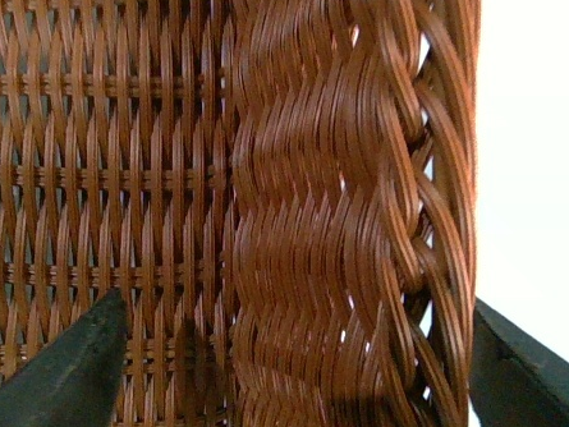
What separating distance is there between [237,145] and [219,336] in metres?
0.050

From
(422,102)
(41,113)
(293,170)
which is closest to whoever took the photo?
(422,102)

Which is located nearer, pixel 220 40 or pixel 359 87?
pixel 359 87

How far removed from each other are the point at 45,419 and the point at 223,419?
0.248ft

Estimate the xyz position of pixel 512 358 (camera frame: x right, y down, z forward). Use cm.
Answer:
(3.6, 2.3, 8.4)

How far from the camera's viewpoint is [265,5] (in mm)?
112

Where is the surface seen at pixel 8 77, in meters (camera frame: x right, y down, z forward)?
(-0.071, -0.035, 0.125)

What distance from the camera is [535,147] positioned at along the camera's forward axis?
0.496 feet

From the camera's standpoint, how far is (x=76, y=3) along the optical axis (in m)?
0.126

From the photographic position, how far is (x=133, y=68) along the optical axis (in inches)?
5.04

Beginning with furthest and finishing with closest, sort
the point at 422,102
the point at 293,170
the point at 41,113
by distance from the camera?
the point at 41,113 → the point at 293,170 → the point at 422,102

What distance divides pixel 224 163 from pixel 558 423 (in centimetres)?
8.9

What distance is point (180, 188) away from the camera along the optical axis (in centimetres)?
13.0

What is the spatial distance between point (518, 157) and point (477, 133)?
0.014 m

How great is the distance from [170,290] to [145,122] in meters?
0.044

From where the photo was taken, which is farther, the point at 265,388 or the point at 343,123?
the point at 265,388

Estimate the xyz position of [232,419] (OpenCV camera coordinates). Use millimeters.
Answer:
(-14, 53, 133)

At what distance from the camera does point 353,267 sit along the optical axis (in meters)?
0.080

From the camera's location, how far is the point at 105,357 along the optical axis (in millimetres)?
84

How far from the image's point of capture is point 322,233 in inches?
3.51

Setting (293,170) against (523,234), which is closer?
(293,170)

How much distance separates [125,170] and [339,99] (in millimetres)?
69

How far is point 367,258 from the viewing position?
7.7 centimetres
